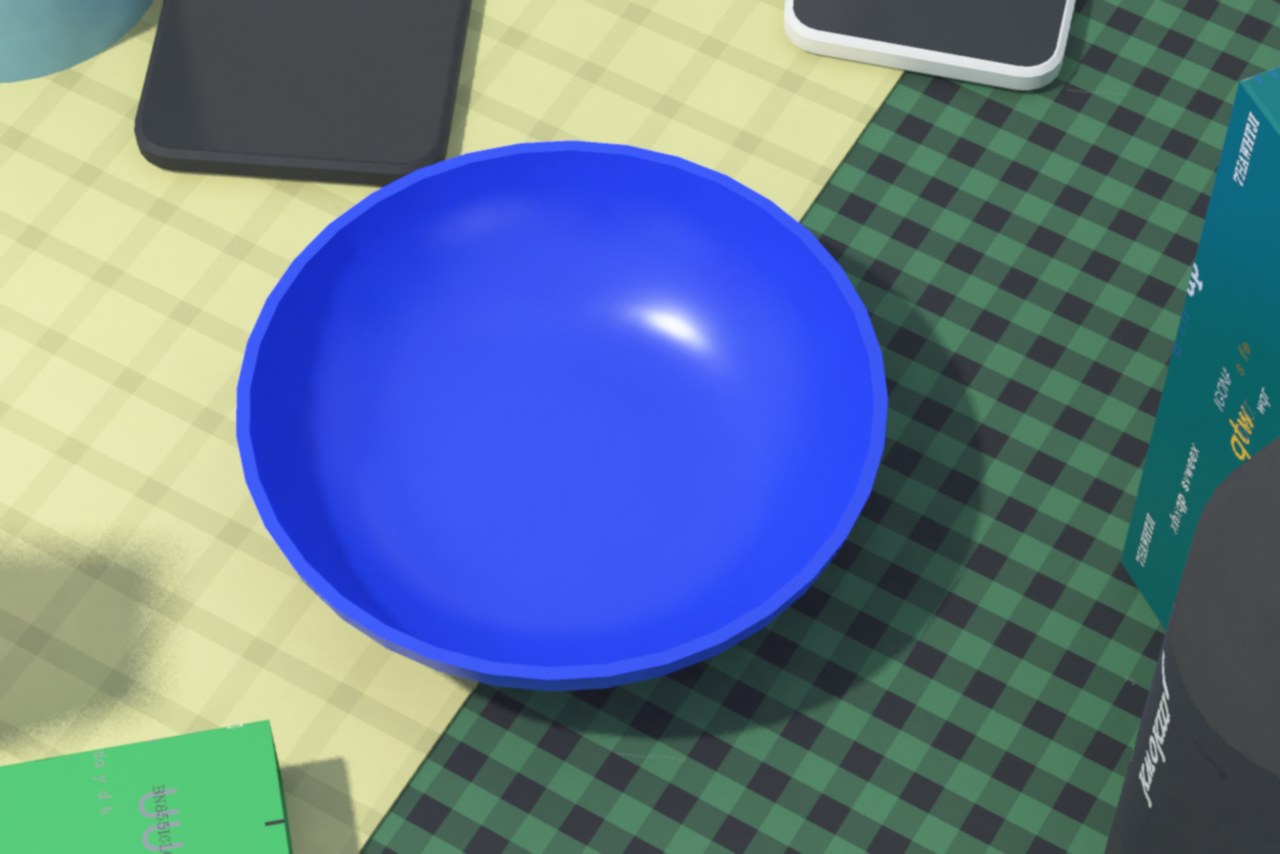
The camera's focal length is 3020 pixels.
Input: How far does the camera sit from the bowl at (561, 414)?
A: 0.18 m B: 0.70 m C: 0.36 m
Output: B: 0.70 m
Input: Camera distance of the surface at (694, 247)?
A: 0.71 m B: 1.23 m C: 3.76 m D: 2.15 m
Output: A: 0.71 m
Input: How far away from the viewer does the surface at (599, 398) sit?
A: 0.49 m B: 0.70 m
Output: B: 0.70 m
Input: Which is at less depth: the surface at (773, 612) or the surface at (1180, 272)?
A: the surface at (773, 612) B: the surface at (1180, 272)
Output: A: the surface at (773, 612)
Input: Less than 1.7 m from the camera: is that where the surface at (768, 402) is?
A: No B: Yes
Output: B: Yes
Input: How far back from the lens is the surface at (633, 715)?
A: 0.31 m B: 0.66 m C: 0.45 m D: 0.97 m
Output: B: 0.66 m
Input: From this vantage point, how far off is the surface at (1082, 489)?
A: 0.70 m B: 1.12 m
Output: A: 0.70 m
